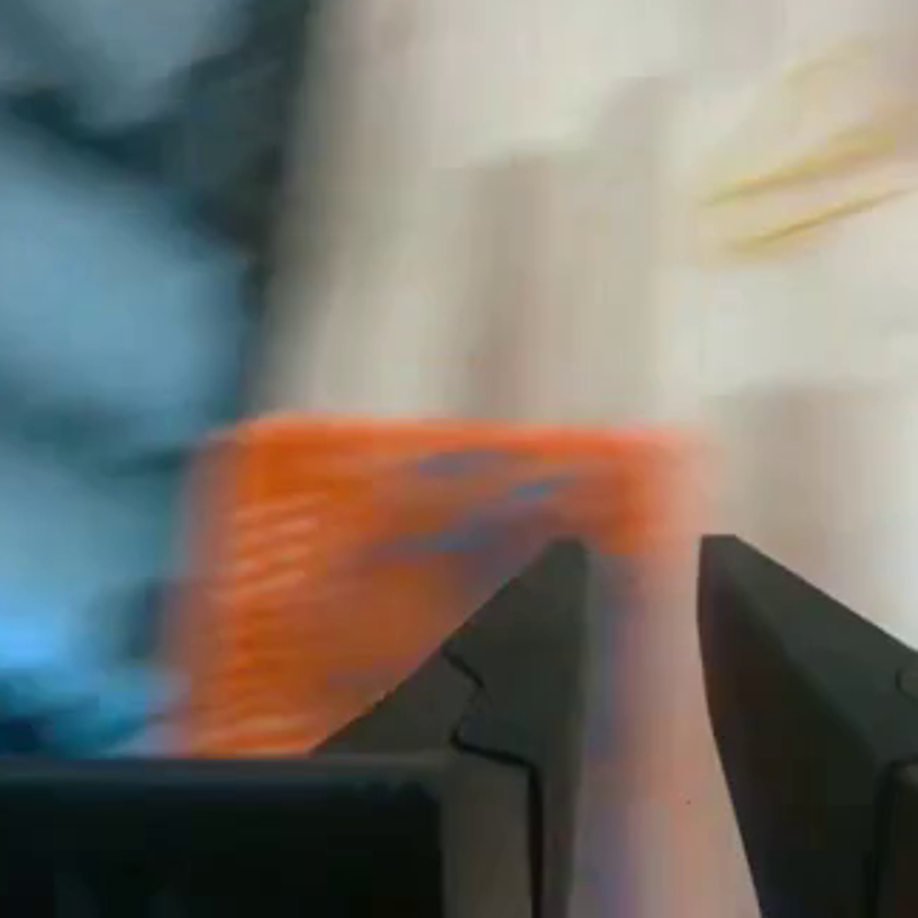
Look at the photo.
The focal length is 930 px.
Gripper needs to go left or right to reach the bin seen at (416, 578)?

left

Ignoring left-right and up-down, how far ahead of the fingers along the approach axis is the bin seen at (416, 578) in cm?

13.5 cm

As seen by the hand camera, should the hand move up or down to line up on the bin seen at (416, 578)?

down

